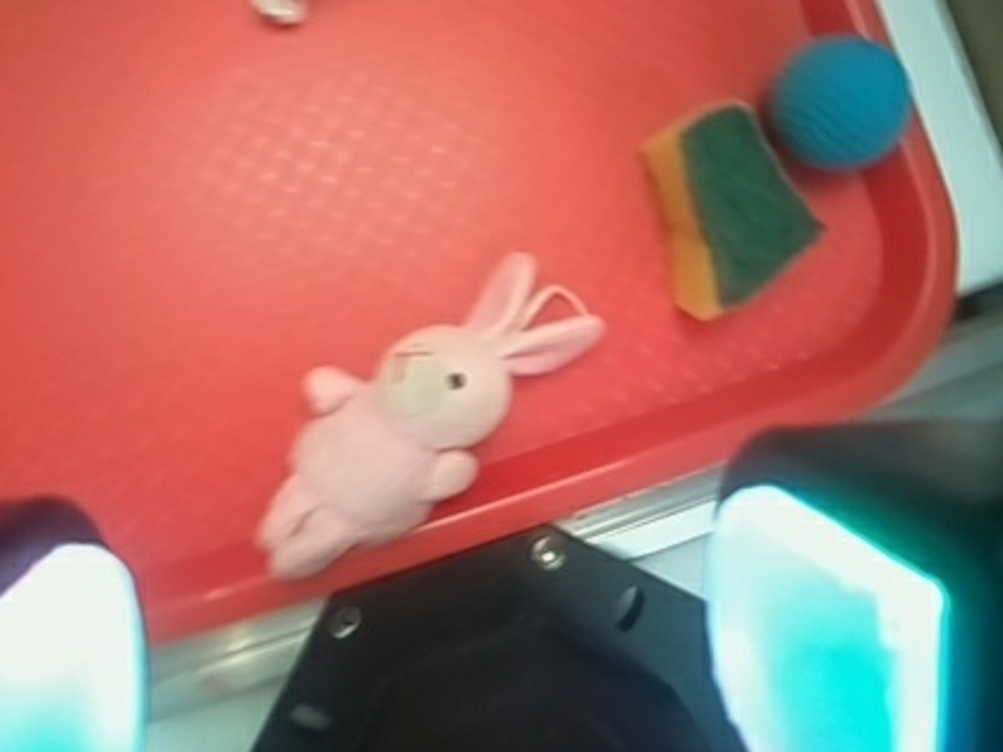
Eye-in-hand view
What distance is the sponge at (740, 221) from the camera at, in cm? It's roughly 22.1 cm from the lens.
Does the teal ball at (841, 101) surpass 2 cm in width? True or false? True.
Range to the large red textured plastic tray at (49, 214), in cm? Roughly 23.6 cm.
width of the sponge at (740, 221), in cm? I'd put it at 3.7 cm.
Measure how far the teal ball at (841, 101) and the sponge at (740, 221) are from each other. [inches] It comes to 1.8 in.
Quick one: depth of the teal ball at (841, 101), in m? Maybe 0.223 m.
